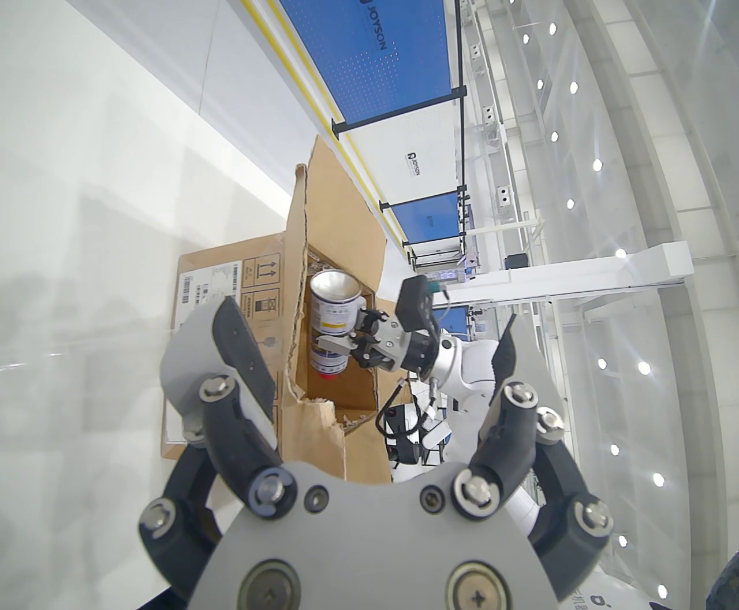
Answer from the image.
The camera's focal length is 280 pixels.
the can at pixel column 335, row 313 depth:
0.355 m.
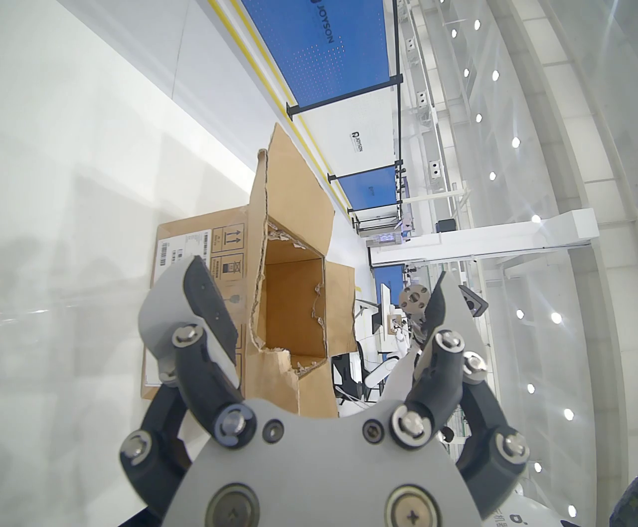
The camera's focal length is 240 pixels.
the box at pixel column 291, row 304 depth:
0.571 m.
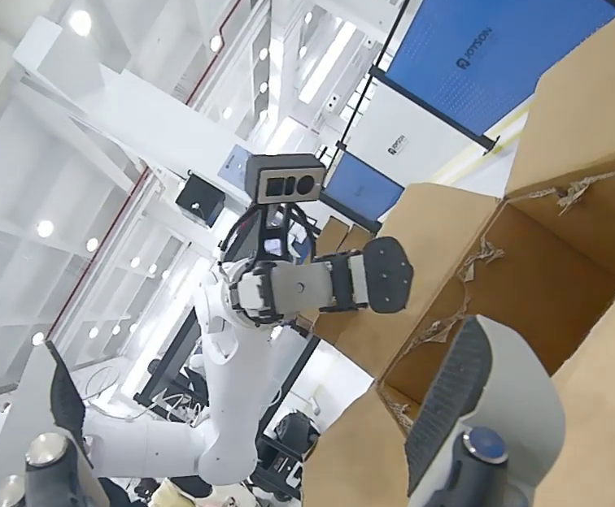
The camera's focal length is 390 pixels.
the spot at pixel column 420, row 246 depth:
0.515 m.
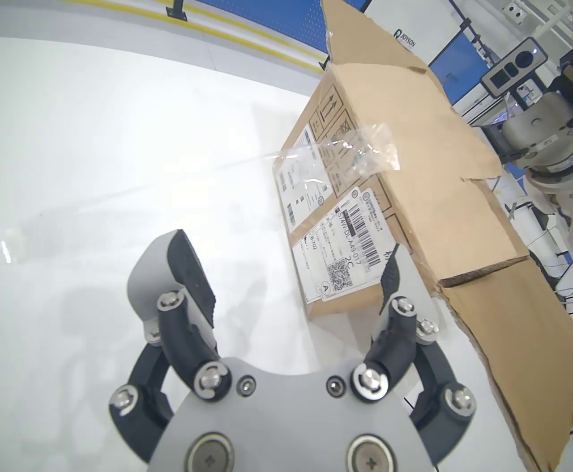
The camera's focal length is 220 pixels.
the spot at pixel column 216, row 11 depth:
1.521 m.
